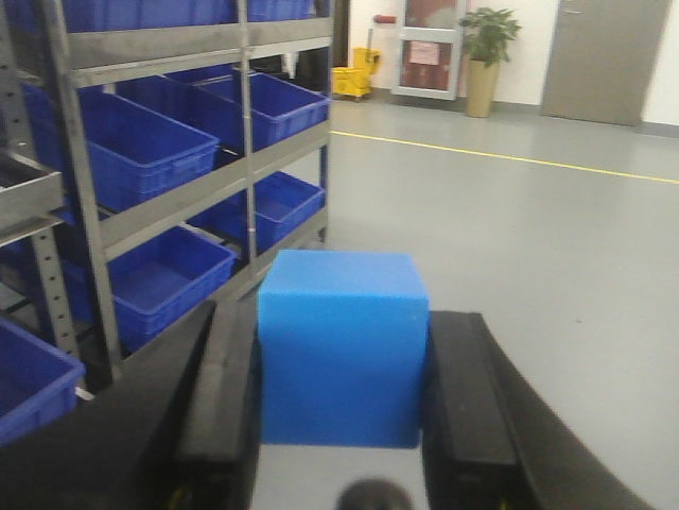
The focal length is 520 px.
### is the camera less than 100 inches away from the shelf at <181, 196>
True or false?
true

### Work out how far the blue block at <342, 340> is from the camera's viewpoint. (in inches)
~4.1 inches

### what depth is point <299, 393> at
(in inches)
~4.2 inches

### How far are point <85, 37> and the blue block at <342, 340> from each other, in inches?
~44.7 inches

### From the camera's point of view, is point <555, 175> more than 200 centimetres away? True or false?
true

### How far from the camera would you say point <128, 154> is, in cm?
~155.8 centimetres

